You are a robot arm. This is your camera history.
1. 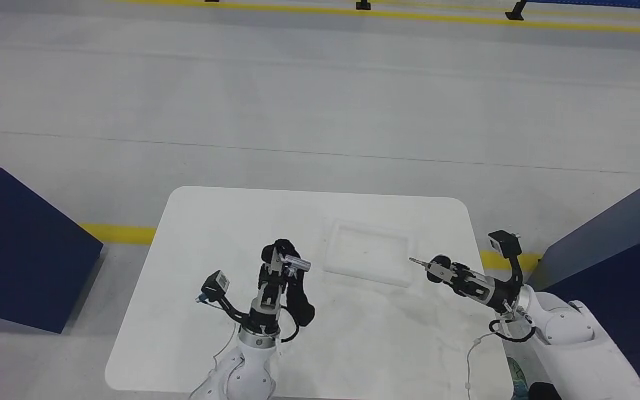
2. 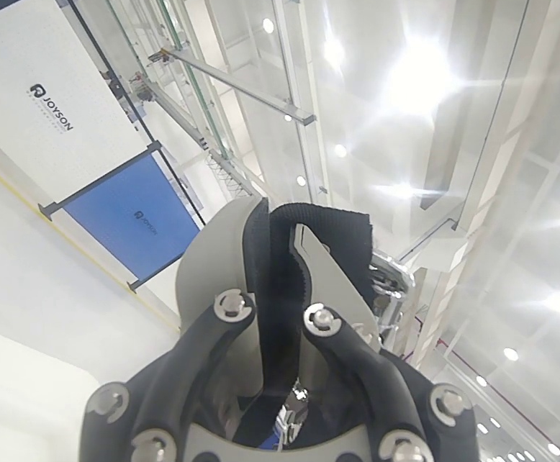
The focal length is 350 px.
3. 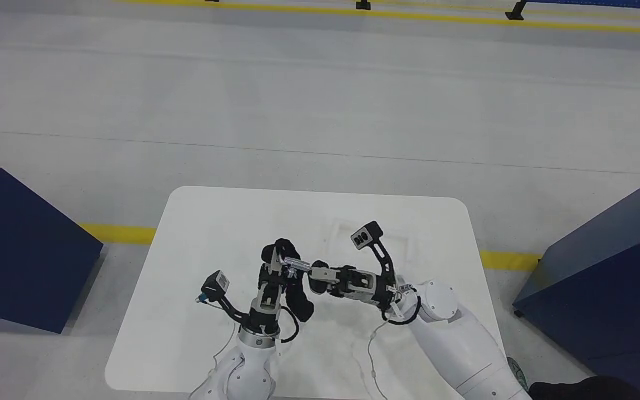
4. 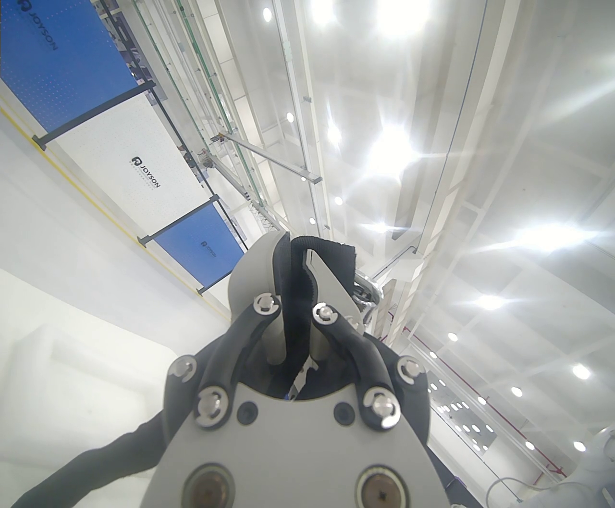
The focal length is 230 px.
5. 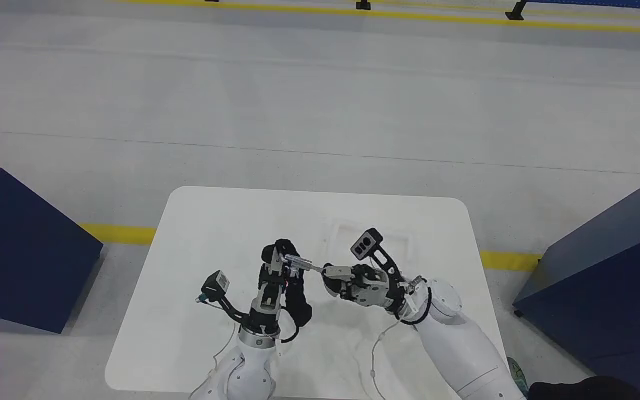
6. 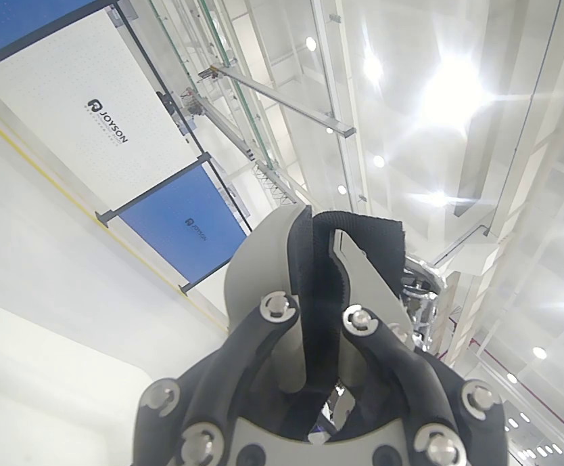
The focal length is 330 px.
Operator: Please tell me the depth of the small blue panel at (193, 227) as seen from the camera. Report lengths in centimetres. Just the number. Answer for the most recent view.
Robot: 360
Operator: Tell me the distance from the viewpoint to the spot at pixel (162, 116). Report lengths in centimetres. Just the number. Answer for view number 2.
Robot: 720
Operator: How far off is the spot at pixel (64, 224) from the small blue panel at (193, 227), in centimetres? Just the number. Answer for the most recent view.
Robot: 125
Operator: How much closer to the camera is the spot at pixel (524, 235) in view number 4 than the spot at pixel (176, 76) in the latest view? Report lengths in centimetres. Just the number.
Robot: 377
